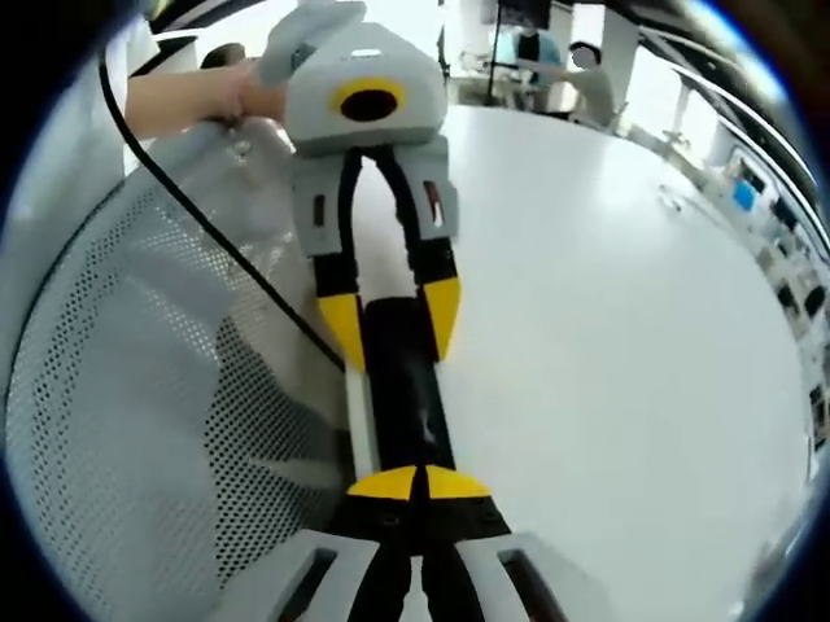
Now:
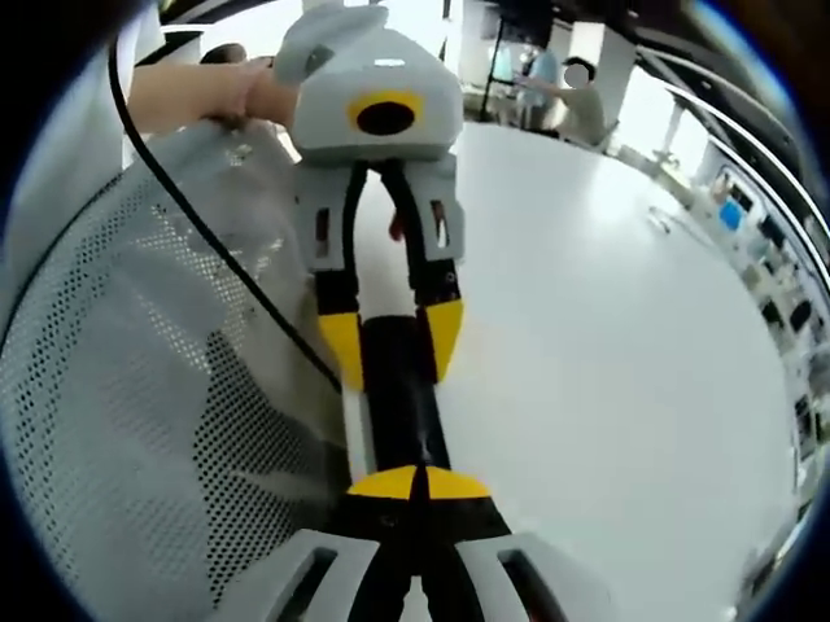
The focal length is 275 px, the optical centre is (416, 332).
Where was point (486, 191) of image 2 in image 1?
[491, 174]
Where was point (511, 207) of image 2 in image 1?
[516, 190]
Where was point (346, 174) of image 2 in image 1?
[340, 161]
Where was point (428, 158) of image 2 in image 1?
[416, 141]
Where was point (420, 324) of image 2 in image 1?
[420, 303]
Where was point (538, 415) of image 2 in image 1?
[541, 398]
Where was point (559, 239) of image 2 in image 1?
[565, 220]
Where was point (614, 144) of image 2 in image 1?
[623, 124]
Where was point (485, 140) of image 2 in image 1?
[490, 124]
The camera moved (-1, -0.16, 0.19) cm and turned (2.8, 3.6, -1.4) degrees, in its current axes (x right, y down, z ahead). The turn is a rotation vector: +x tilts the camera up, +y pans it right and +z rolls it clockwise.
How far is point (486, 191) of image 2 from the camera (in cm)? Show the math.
In image 1: (491, 174)
Lens distortion: too large to triangulate
Depth by eye: about 31.0 cm
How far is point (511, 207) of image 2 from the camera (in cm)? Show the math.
In image 1: (516, 190)
Lens distortion: too large to triangulate
Depth by eye: about 29.0 cm
